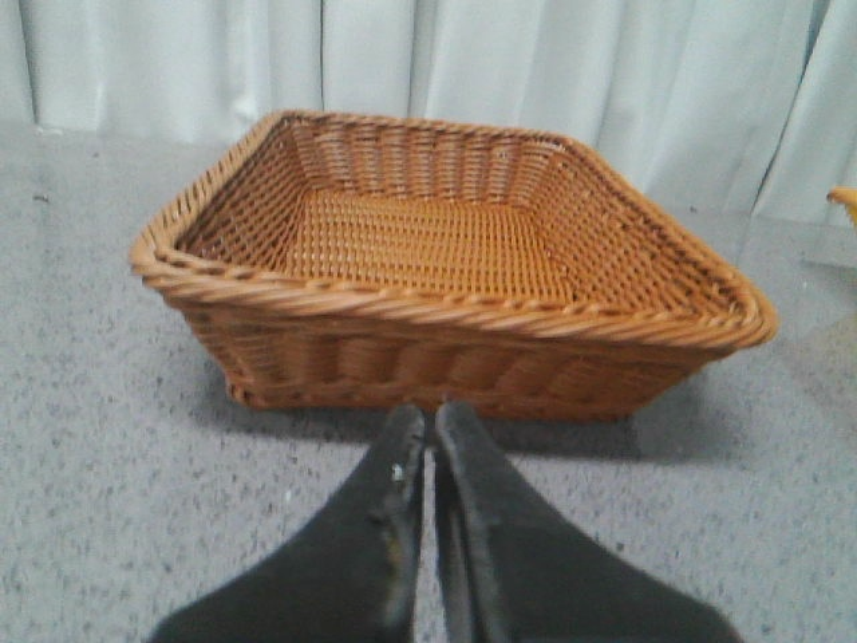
Need the left-right offset of the brown wicker basket at pixel column 355, row 260 wrt the fingertips.
Left: 40 mm
How far does the hand have to reach forward to get level with the brown wicker basket at pixel column 355, row 260?
Around 277 mm
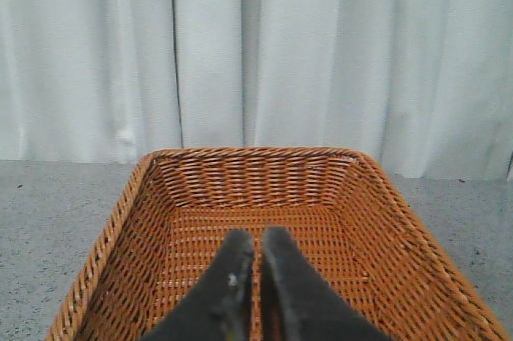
Need the left-right offset of the brown wicker basket at pixel column 352, row 224 wrt the fingertips.
Right: 96 mm
How far does the hand have to reach forward to get level with the brown wicker basket at pixel column 352, row 224?
Around 316 mm
